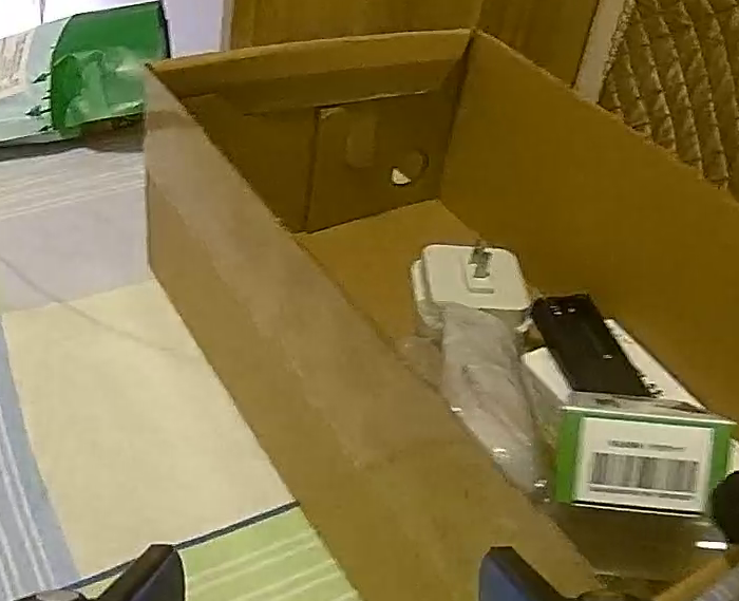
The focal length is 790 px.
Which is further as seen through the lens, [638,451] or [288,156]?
[288,156]

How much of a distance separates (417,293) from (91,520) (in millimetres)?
211

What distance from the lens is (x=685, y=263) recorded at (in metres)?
0.37

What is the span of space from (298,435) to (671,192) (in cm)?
21.5

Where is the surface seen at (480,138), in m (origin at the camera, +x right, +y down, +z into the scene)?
(0.069, -0.101, 0.480)

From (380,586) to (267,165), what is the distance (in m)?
0.25

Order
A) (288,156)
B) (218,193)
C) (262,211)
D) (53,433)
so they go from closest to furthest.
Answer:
(262,211) → (218,193) → (53,433) → (288,156)

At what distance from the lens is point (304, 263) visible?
25.7cm

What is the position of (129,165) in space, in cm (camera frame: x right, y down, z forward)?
(-16.5, -9.5, 52.2)

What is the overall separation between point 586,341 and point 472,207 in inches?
5.70

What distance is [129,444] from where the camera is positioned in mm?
345

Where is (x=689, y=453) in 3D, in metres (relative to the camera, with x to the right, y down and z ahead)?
(0.097, 0.045, 0.221)

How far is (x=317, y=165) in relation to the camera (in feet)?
1.51

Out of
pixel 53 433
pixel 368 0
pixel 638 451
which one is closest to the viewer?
pixel 638 451

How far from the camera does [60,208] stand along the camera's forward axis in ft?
1.55

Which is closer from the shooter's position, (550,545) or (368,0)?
(550,545)

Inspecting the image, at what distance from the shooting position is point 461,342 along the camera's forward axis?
36.6 centimetres

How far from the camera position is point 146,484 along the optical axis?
329mm

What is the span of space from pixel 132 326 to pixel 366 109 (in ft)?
0.60

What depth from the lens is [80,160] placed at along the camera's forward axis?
52.0 cm

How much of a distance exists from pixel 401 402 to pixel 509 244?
10.92 inches

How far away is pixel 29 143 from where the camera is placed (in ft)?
1.69

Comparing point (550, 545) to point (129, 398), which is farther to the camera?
point (129, 398)
